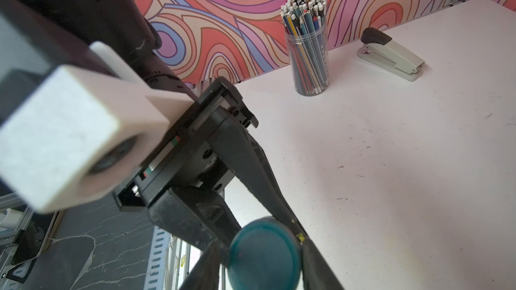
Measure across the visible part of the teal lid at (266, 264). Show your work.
True size ≈ 3.3 cm
Edge pixels: (228, 264), (301, 264)
Size in the image = 301 - 228 = 73 px
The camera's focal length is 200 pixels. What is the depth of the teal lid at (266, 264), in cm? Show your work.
Distance = focal length × true size / size in the image = 200 × 3.3 / 73 = 9.0 cm
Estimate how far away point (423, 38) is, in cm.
48.1
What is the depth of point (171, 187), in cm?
12.0
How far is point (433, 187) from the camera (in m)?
0.311
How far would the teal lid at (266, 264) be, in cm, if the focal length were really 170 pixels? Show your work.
Distance = focal length × true size / size in the image = 170 × 3.3 / 73 = 7.7 cm
